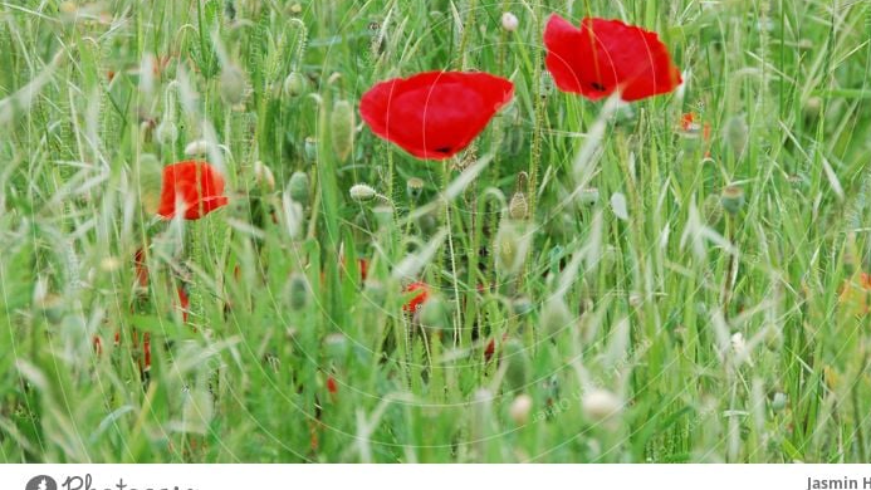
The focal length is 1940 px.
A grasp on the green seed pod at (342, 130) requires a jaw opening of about 1.0 centimeters.
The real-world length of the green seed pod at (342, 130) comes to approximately 2.7 centimeters.
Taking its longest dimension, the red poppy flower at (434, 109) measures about 5.9 centimeters.
